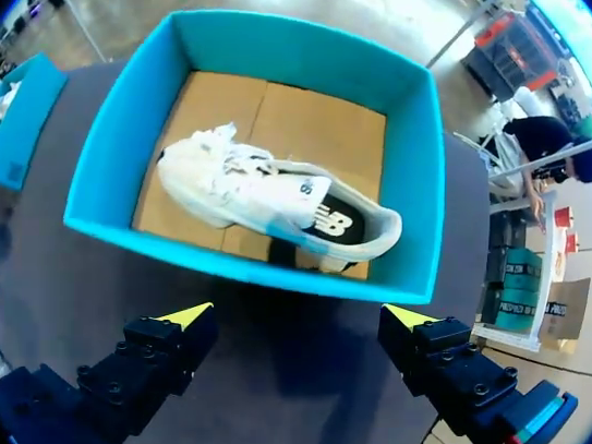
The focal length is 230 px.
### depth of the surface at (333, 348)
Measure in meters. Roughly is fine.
0.30 meters

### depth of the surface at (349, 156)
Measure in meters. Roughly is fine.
0.34 meters

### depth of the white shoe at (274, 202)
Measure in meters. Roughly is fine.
0.20 meters

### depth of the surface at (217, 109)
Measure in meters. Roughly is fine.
0.31 meters

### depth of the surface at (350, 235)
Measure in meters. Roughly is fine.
0.28 meters

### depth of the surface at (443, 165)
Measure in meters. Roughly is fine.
0.21 meters

